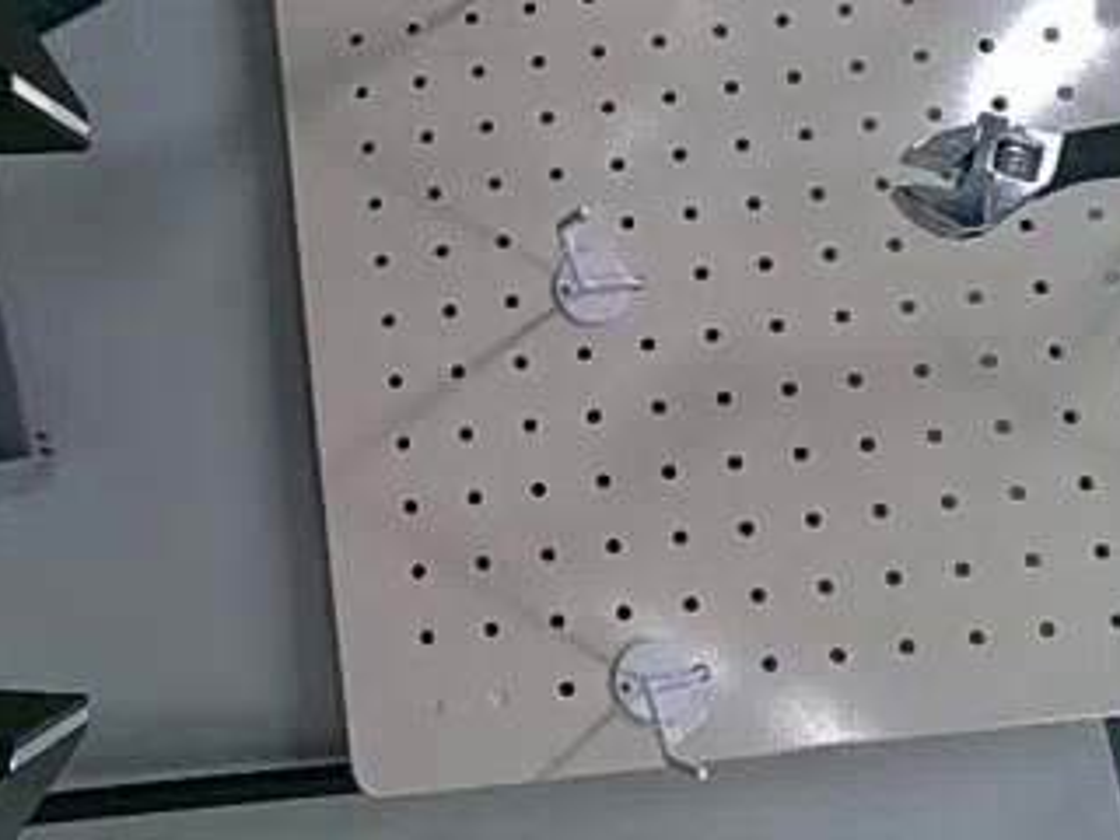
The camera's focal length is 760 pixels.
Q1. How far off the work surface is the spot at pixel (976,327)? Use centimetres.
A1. 3.2 centimeters.

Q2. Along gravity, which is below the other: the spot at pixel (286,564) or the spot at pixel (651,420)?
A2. The spot at pixel (286,564).

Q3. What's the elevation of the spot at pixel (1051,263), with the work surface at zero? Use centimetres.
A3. 3.2 centimeters.

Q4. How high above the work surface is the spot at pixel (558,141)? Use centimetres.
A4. 3.0 centimeters.

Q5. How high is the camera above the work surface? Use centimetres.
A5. 37.1 centimeters.

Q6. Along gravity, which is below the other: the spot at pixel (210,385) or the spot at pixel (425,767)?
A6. The spot at pixel (210,385).

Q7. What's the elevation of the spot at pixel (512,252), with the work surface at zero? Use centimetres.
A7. 3.0 centimeters.

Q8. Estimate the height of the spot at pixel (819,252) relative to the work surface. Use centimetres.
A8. 3.1 centimeters.

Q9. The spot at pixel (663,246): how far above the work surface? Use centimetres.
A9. 3.1 centimeters.

